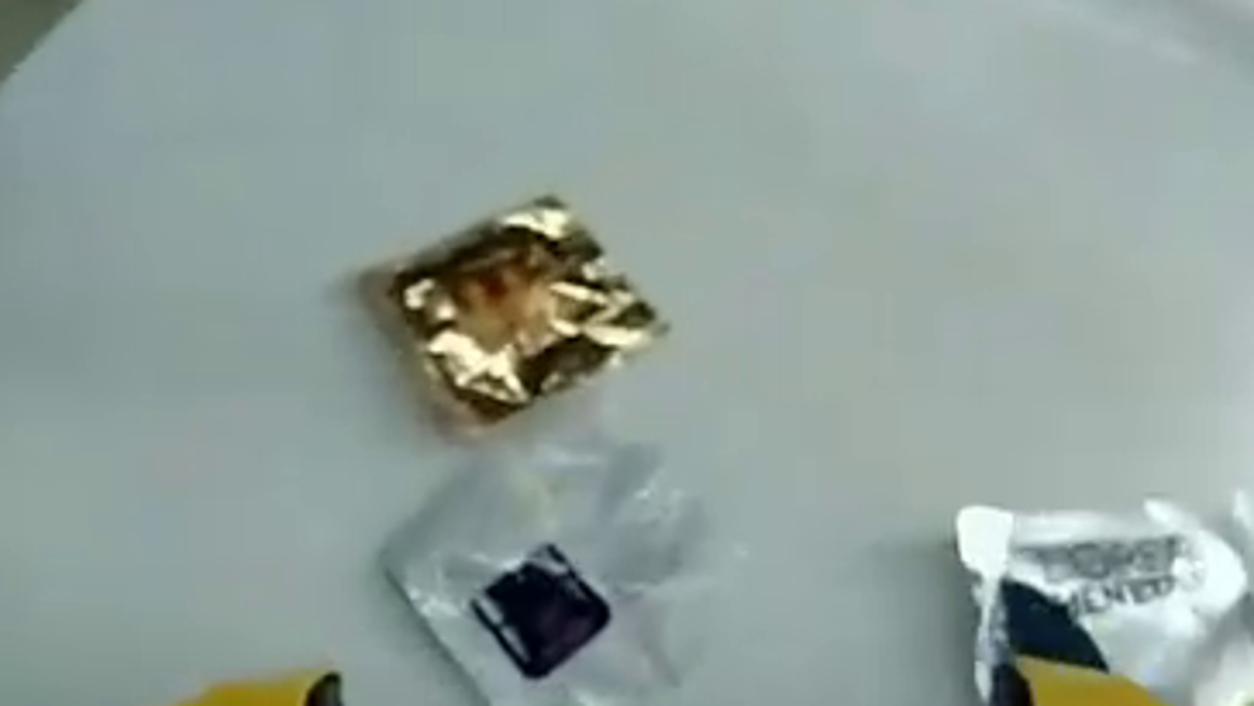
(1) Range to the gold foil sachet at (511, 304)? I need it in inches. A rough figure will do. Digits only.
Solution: 7
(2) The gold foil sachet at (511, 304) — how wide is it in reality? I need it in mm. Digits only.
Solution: 58
